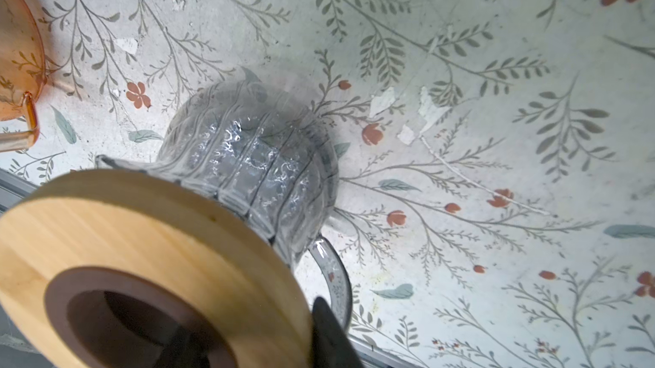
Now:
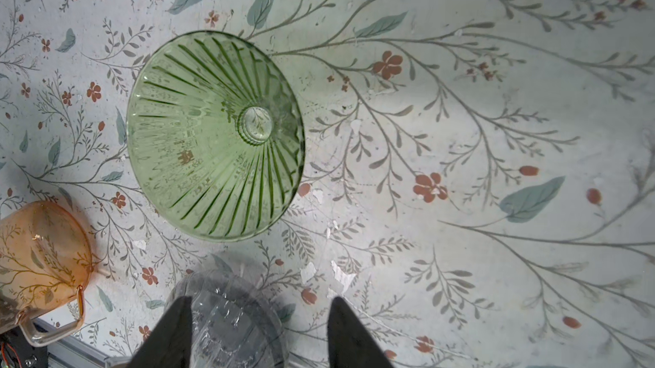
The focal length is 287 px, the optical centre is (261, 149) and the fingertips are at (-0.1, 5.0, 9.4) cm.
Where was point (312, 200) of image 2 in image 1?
out of view
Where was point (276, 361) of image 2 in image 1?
[327, 202]
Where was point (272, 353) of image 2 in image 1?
[326, 191]
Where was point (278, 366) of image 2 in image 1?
[326, 209]
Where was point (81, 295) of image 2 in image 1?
[30, 104]
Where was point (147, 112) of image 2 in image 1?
out of view
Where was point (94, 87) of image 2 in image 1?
out of view
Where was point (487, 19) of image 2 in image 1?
out of view
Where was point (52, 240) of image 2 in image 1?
out of view
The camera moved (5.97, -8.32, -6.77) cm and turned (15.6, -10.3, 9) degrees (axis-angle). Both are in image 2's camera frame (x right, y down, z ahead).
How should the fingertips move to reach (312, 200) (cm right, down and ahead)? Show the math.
In image 1: out of view, so can't triangulate
Depth by eye ~ 20.7 cm
Right of the camera ~ 3.7 cm
Down from the camera ~ 3.5 cm
From the fingertips = (right, down, depth) - fingertips = (3.7, 3.5, 20.7) - (-0.1, 5.0, 9.4) = (3.8, -1.5, 11.3) cm
Is that point where the fingertips would close? no
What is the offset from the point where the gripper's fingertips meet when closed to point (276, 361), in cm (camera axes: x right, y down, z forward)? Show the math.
In image 1: (327, 202)
Lens distortion: small
Corrected for the turn = (327, 202) rotated by (-15.6, 10.3, -9) degrees = (409, 278)
Shift in x = 409 - 276 = 133 px
Pixels from centre = 409 - 261 = 148 px
Depth = (focal length * move right - pixels from centre * move ahead) / shift = (287 * 5.97 - 148 * (-6.77)) / 133 = (1713.39 - (-1001.96)) / 133 = 2715.35 / 133 = 20.4 cm
Right of the camera ~ 1.2 cm
Down from the camera ~ 14.2 cm
From the fingertips = (right, down, depth) - fingertips = (1.2, 14.2, 20.4) - (-0.1, 5.0, 9.4) = (1.3, 9.2, 11.0) cm
Is that point where the fingertips would close? no
